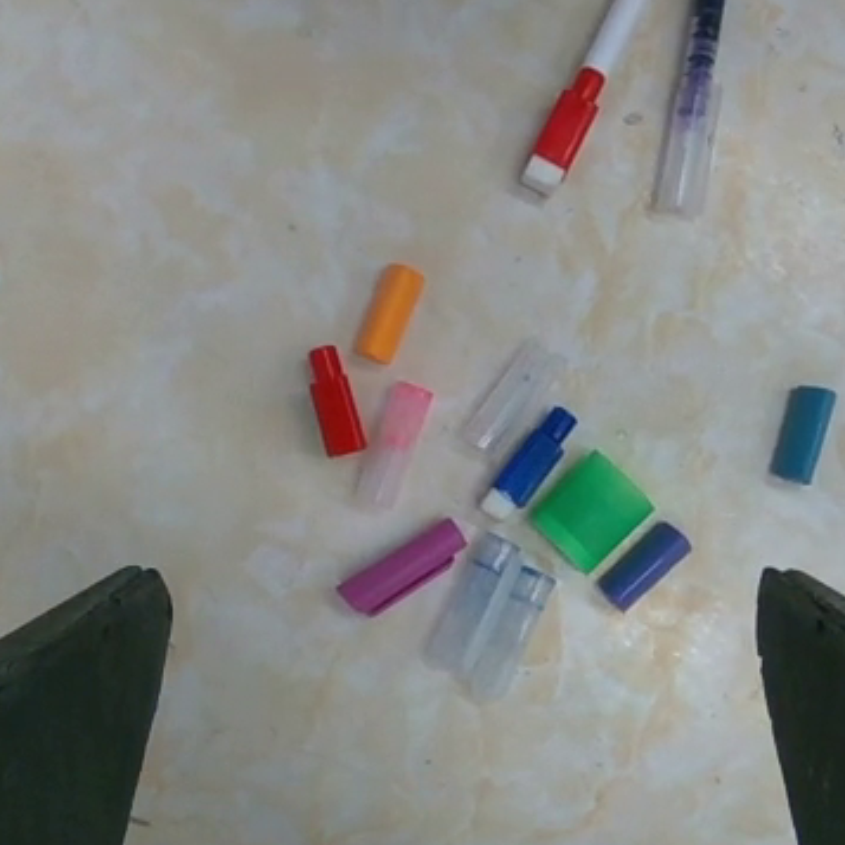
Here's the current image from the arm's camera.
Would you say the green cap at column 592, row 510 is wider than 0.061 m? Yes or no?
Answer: No
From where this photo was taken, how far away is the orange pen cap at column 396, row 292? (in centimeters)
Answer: 31.8 cm
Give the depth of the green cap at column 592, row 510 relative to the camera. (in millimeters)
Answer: 314 mm
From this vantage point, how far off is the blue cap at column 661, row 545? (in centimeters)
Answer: 32.0 cm
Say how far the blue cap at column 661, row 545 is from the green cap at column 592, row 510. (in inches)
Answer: 1.0 in
